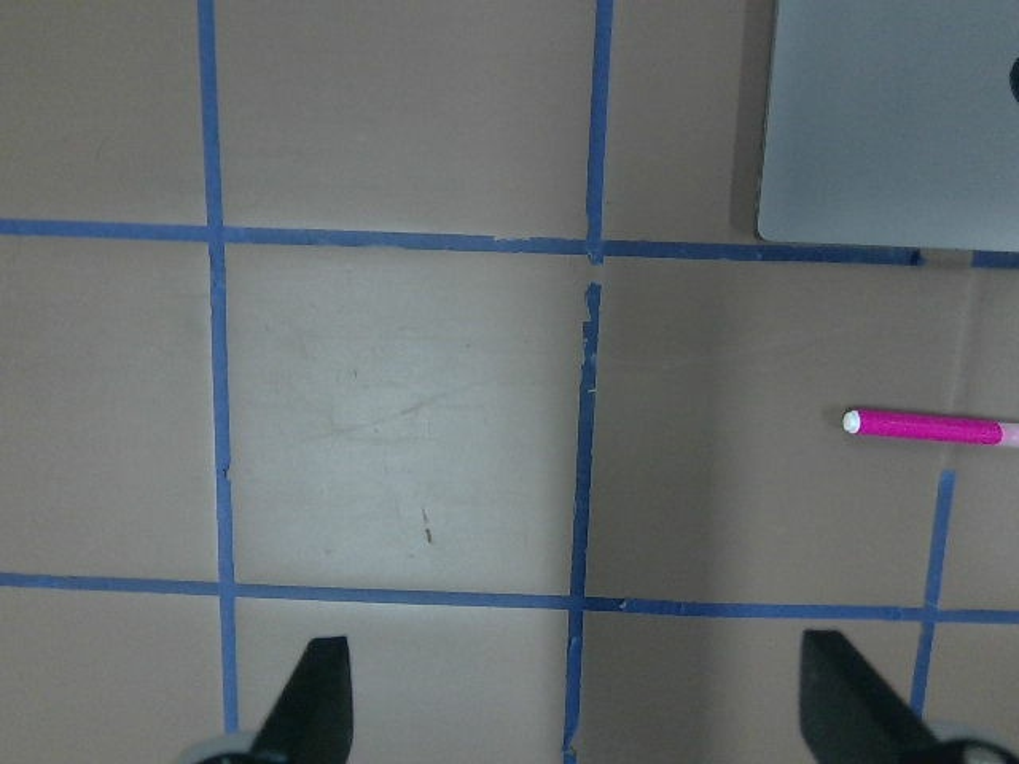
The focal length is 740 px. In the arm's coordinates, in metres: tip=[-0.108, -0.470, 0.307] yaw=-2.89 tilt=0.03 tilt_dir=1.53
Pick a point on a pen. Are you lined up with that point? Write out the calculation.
Pen: at (932, 424)
Going straight down, the gripper lands at: (541, 400)
Offset right in the image ≈ 0.250 m
Offset up in the image ≈ -0.018 m
Image right, in the arm's axes = (cos(yaw), sin(yaw)) = (cos(-2.89), sin(-2.89)) = (-0.969, -0.249)
Image up, in the arm's axes = (-sin(yaw), cos(yaw)) = (0.249, -0.969)
Move = offset right · image right + offset up · image up = 0.250 · (-0.969, -0.249) + (-0.018) · (0.249, -0.969) = (-0.247, -0.045) m
New position = tip + move = (-0.108, -0.470) + (-0.247, -0.045) = (-0.355, -0.515) m
Distance to move = √((-0.247)² + (-0.045)²) = 0.251 m
Lined up (within 0.02 m)? 0.251 ≥ 0.02, so no
